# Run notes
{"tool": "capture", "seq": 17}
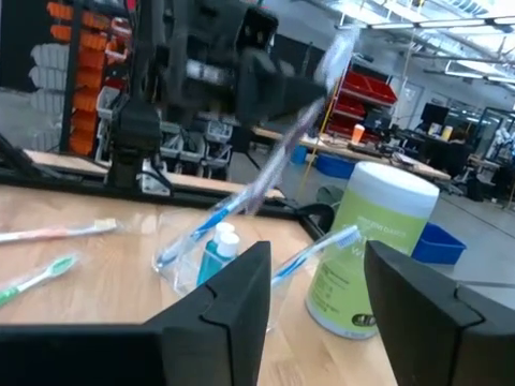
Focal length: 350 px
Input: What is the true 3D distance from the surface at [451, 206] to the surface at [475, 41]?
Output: About 2.7 metres.
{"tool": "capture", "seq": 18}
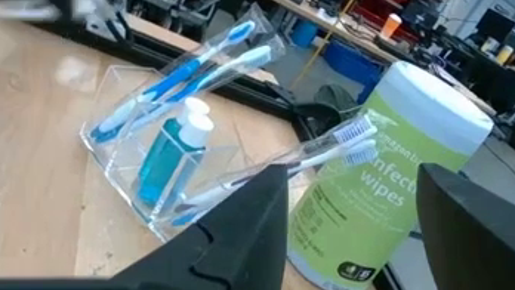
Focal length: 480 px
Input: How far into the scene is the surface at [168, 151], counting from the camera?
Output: 0.4 metres or so.
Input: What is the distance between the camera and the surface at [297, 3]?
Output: The camera is 2.3 metres from the surface at [297, 3].
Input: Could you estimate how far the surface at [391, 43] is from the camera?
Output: 2.8 metres.
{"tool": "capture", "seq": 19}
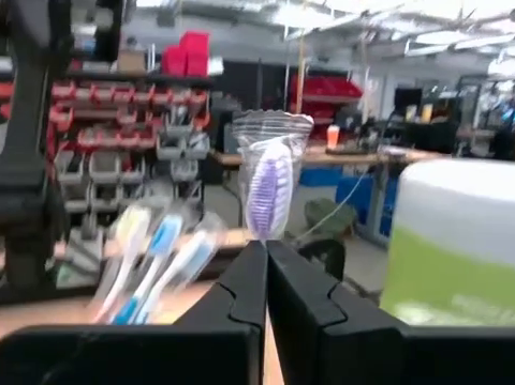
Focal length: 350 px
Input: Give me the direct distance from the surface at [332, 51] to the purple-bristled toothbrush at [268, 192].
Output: Approximately 5.6 metres.
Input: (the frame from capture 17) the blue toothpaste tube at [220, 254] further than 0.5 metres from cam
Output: No.
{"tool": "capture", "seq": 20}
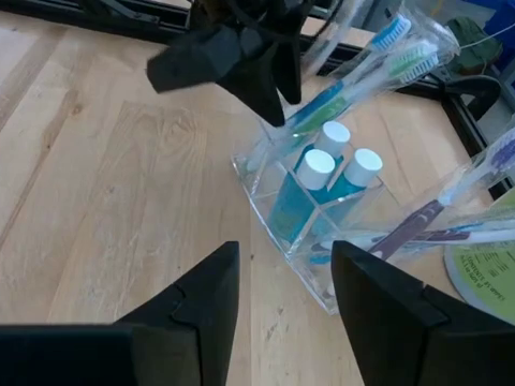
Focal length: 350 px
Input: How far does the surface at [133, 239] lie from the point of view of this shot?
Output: The depth is 0.3 metres.
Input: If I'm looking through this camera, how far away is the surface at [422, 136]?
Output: 0.5 metres.
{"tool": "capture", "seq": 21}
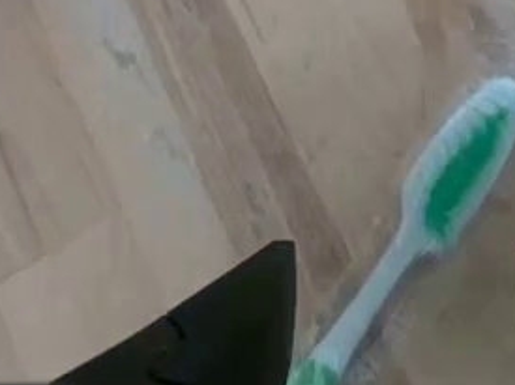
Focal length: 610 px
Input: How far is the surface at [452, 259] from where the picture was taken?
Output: The depth is 0.1 metres.
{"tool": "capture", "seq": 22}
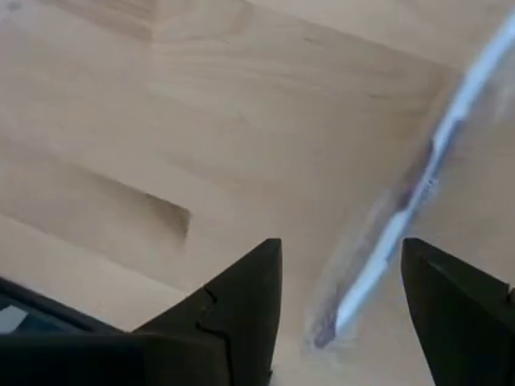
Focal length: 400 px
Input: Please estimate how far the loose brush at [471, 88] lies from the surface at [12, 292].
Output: Approximately 0.3 metres.
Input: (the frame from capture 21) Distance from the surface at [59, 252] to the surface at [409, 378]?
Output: Best guess: 0.1 metres.
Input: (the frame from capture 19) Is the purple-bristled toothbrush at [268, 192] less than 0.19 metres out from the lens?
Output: Yes.
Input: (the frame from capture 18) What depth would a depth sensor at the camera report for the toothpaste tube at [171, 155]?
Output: Somewhere near 0.4 metres.
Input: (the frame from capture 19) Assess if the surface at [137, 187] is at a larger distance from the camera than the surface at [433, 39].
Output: No.
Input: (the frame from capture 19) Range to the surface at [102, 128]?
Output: Approximately 1.9 metres.
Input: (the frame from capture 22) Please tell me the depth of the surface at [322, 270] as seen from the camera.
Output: Approximately 0.2 metres.
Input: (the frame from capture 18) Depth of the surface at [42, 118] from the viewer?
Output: I'd say 0.5 metres.
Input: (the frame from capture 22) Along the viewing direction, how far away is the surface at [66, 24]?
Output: The depth is 0.2 metres.
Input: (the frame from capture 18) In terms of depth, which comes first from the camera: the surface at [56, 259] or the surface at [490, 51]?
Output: The surface at [56, 259] is closer.
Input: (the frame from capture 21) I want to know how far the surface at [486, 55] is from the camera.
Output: 0.1 metres, roughly.
